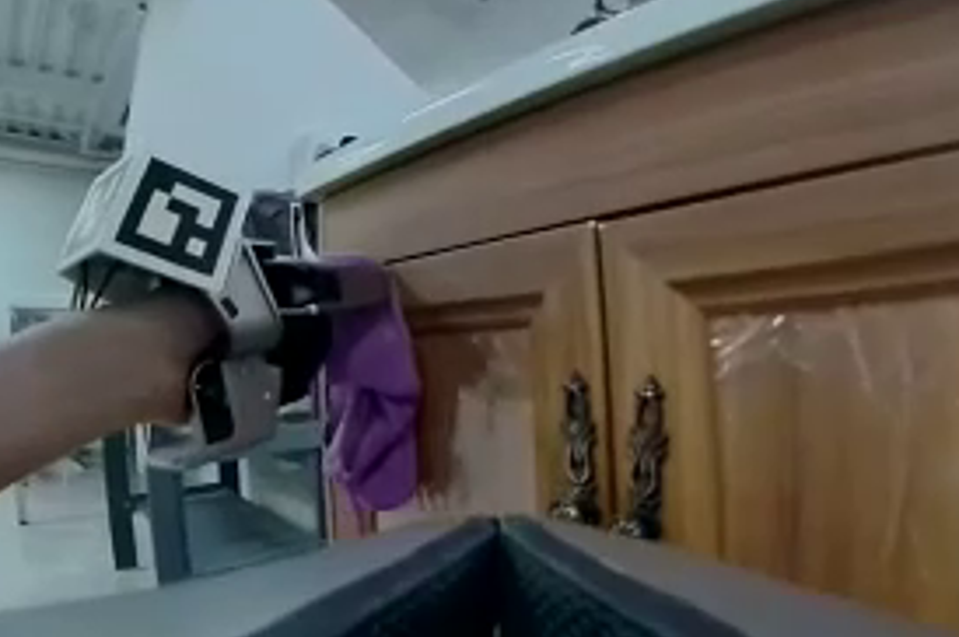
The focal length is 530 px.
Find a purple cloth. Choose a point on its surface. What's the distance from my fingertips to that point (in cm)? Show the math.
Where the fingertips would meet: at (466, 510), depth ≈ 10.7 cm
Purple cloth: at (372, 386), depth ≈ 34.4 cm
Forward = object depth - fingertip depth = 34.4 - 10.7 = 23.7 cm
Right of the fingertips ≈ -7.8 cm
Down from the fingertips ≈ 3.0 cm
Total distance = √(forward² + right² + down²) = √(23.7² + (-7.8)² + 3.0²) = 25.1 cm
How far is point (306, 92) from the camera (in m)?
4.099
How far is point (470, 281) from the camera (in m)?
0.331
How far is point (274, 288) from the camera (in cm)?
29.0
